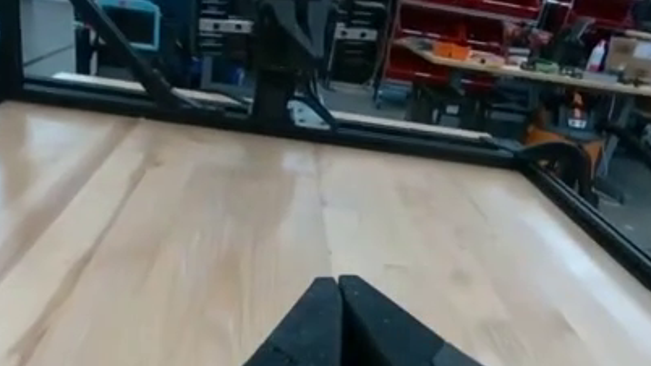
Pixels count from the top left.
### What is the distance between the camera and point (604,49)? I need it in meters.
around 3.459 m

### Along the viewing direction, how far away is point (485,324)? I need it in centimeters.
around 40.4 cm

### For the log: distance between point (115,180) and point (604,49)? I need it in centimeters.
around 362.6 cm

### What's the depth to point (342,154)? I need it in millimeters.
around 712 mm

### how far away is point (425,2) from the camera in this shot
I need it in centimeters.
around 380.8 cm

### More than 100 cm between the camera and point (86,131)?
no

